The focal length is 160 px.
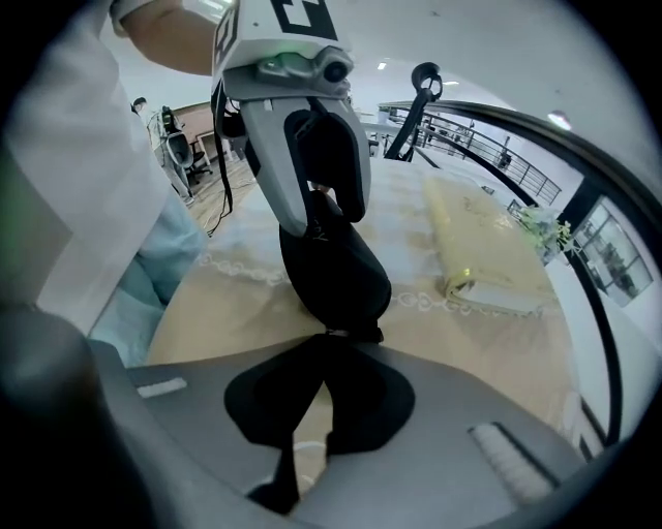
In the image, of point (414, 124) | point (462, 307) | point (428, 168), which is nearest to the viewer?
point (462, 307)

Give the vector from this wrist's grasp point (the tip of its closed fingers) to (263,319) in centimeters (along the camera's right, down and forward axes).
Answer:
(-5.2, -0.1, 1.8)

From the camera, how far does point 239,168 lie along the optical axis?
2.359m

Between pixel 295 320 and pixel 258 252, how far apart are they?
9.3 cm

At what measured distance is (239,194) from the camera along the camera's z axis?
5.733 ft

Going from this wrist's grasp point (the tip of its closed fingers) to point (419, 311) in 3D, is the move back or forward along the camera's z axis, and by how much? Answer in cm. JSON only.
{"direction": "forward", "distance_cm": 2.2}

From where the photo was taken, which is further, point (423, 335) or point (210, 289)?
point (210, 289)

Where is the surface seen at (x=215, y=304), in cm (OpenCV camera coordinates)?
(-11.3, 4.4, 13.0)

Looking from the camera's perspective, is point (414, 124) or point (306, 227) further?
point (414, 124)

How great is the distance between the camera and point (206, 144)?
238.3 cm

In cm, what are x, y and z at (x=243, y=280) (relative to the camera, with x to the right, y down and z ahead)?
(-9.0, 2.1, 14.8)

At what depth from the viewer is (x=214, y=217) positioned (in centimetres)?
148.9

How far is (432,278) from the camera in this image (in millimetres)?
151

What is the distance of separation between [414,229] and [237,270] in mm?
228

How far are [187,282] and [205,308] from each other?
0.161 ft

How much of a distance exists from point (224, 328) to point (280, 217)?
0.362ft

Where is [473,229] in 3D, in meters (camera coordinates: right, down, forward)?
(0.161, -0.034, 0.138)

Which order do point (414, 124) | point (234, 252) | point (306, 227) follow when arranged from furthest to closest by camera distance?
point (414, 124)
point (234, 252)
point (306, 227)

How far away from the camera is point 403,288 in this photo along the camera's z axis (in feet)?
0.471

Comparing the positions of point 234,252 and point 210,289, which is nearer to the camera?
point 210,289

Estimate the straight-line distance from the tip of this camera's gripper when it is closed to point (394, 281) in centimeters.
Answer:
8.9

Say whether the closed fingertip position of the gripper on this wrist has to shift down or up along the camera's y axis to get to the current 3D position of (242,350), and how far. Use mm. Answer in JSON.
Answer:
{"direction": "down", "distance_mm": 21}

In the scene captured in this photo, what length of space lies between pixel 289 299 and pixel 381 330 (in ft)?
0.279

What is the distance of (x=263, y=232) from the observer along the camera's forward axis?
0.630 ft

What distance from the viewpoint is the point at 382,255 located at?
0.170 m

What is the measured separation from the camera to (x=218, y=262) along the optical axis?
6.34 inches

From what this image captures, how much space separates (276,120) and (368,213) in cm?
17.2
